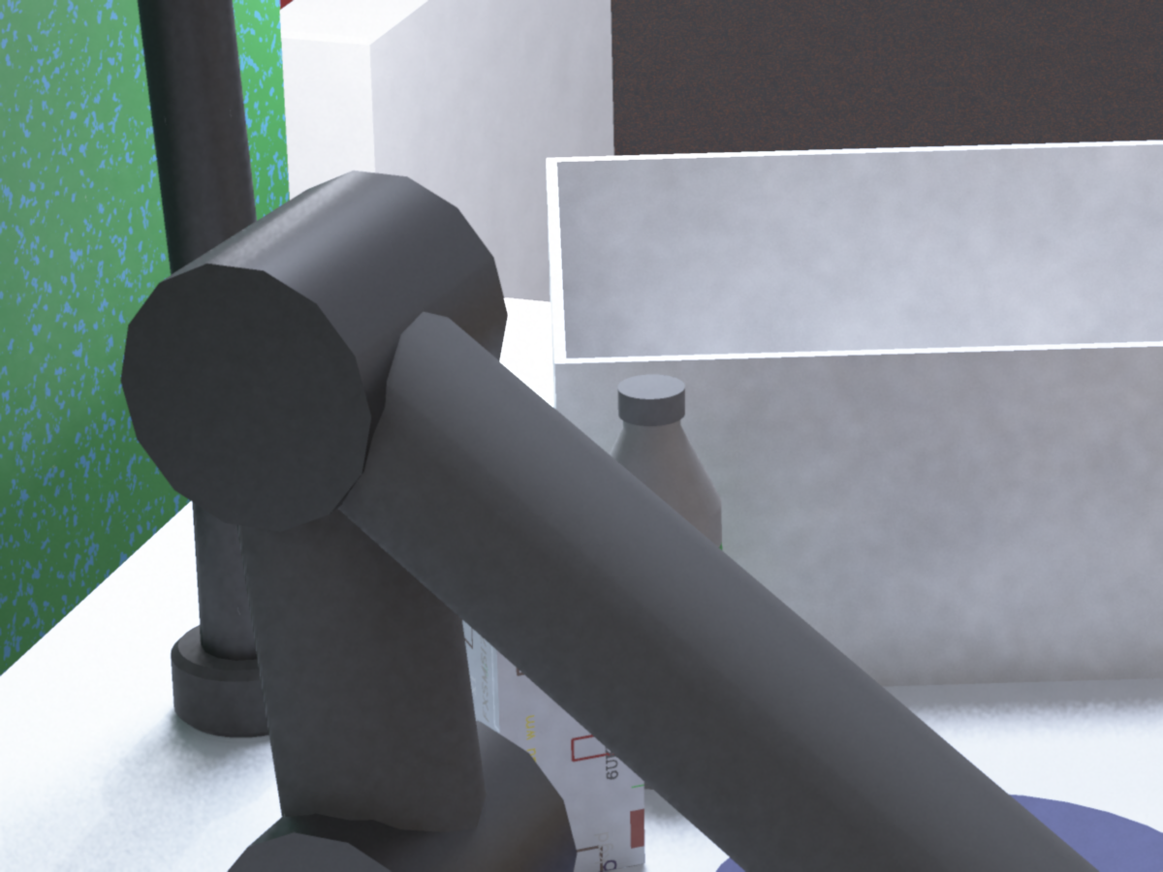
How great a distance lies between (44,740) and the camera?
2008 millimetres

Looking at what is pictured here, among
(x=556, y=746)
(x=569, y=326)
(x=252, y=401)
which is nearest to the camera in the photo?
(x=252, y=401)

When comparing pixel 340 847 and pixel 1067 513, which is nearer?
pixel 340 847

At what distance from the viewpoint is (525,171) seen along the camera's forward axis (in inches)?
138.99

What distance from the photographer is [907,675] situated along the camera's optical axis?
2039 millimetres

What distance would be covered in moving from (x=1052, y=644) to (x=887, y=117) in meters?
3.42

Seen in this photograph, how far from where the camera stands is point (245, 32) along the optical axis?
2.50 metres

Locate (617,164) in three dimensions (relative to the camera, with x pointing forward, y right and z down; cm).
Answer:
(225.0, 1.9, -14.3)

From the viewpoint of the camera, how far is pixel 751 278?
2.28m

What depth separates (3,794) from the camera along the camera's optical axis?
77.06 inches

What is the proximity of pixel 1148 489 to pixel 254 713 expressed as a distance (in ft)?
1.42

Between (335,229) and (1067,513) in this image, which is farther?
(1067,513)

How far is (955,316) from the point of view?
228.6 centimetres

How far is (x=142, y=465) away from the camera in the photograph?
7.948 ft

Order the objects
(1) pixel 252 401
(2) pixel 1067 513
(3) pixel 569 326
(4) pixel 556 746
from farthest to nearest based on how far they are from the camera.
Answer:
(3) pixel 569 326, (2) pixel 1067 513, (4) pixel 556 746, (1) pixel 252 401

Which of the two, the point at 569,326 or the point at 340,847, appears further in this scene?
the point at 569,326

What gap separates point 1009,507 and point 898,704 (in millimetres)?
579

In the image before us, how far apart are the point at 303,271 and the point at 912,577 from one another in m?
0.60

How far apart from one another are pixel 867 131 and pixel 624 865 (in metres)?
3.55

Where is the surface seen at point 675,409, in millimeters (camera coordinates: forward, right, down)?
(1898, 42, -12)

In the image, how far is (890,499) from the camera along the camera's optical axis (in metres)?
2.00

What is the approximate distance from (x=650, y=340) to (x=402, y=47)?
99.4 centimetres

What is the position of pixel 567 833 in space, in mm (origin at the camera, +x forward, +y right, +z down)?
(1641, -5, 153)
